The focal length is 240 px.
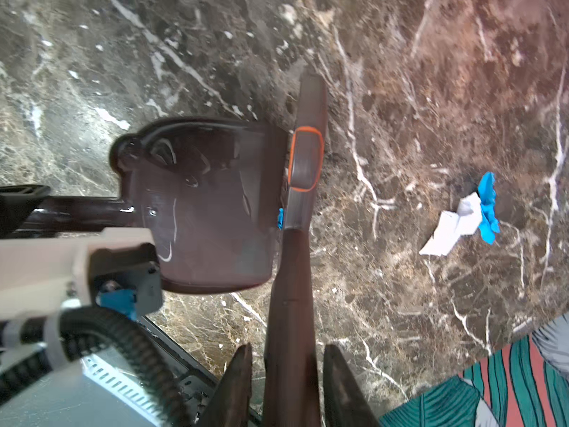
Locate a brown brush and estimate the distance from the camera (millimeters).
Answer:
(306, 158), 132 millimeters

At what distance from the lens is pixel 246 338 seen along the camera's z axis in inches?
13.88

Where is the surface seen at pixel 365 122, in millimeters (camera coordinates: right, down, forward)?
(90, -95, 272)

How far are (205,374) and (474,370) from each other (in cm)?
54.7

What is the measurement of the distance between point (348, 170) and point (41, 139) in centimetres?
31.8

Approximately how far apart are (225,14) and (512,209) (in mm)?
427

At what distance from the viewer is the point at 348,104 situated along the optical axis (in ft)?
0.863

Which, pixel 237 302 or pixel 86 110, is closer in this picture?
pixel 86 110

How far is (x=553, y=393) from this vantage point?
1.355ft

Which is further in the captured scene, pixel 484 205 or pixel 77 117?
pixel 484 205

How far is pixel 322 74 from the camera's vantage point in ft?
0.820

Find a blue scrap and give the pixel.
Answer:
(280,218)

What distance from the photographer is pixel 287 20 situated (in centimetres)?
23.1

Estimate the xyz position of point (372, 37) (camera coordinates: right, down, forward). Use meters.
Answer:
(0.088, -0.164, 0.245)

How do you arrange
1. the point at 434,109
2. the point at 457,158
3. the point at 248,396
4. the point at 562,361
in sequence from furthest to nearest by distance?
the point at 562,361 → the point at 457,158 → the point at 434,109 → the point at 248,396

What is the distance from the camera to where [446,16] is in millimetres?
247

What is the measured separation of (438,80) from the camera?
0.267 metres

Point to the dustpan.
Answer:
(204,207)

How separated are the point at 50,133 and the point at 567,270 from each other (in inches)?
28.81

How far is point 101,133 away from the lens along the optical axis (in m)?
0.241
